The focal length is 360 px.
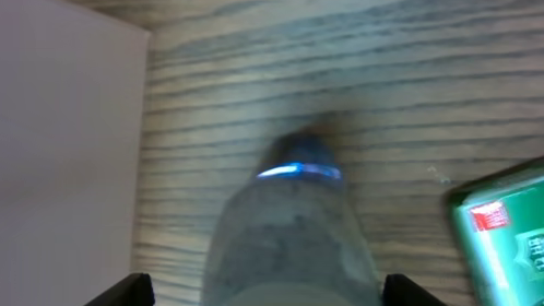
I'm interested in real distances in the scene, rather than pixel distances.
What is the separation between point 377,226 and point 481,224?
47 millimetres

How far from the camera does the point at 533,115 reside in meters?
0.166

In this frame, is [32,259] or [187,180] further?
[187,180]

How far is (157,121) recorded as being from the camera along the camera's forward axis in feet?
0.615

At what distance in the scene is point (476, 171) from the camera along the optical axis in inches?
6.81

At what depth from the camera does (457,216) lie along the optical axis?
161 mm

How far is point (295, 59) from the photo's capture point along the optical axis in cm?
17.5

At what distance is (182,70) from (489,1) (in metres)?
0.146

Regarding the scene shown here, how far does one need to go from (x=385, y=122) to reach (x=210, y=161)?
0.297 ft

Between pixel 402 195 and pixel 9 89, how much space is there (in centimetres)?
16.7

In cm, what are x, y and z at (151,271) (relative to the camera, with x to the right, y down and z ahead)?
(-7.0, 6.9, 20.2)

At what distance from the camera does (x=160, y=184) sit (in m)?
0.193

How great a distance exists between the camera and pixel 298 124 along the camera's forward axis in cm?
17.9

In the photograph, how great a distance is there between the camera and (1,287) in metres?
0.106

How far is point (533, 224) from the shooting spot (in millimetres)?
147

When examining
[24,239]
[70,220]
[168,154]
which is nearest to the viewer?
[24,239]

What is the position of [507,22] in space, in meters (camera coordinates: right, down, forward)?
(0.105, -0.058, 0.162)

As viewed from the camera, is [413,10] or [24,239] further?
[413,10]

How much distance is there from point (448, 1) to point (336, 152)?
8.4cm

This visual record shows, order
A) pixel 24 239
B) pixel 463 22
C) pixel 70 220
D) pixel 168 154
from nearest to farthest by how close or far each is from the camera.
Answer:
pixel 24 239 < pixel 70 220 < pixel 463 22 < pixel 168 154

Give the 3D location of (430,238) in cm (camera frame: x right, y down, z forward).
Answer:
(8.1, 4.4, 18.0)

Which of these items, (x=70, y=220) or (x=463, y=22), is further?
(x=463, y=22)

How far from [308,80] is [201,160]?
0.069 metres
